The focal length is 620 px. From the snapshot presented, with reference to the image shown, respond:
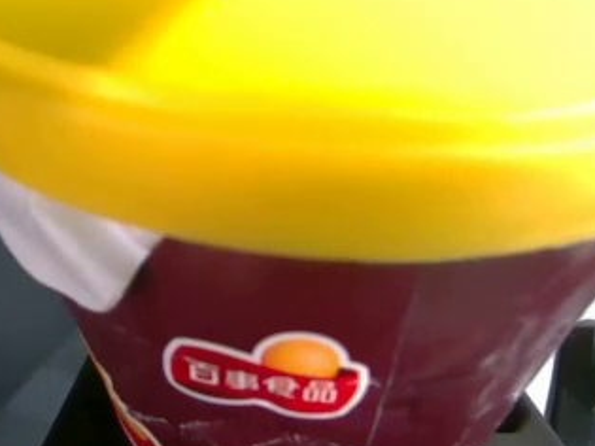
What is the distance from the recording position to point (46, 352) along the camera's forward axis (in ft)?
1.08

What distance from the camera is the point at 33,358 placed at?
0.33 m

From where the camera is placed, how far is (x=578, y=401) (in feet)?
1.59

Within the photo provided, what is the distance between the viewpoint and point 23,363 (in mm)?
320

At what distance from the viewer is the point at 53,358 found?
0.33 metres
